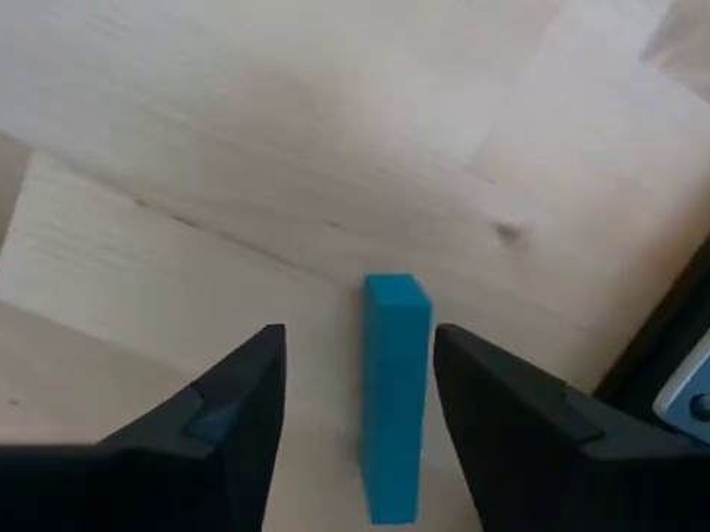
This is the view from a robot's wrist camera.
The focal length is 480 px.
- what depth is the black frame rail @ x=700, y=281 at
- 14.9 centimetres
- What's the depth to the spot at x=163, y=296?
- 14.0 centimetres
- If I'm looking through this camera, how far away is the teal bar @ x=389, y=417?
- 13.4 centimetres
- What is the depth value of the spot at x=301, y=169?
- 13.3 centimetres
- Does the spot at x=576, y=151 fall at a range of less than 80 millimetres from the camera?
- no
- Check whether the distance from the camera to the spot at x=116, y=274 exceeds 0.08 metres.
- yes
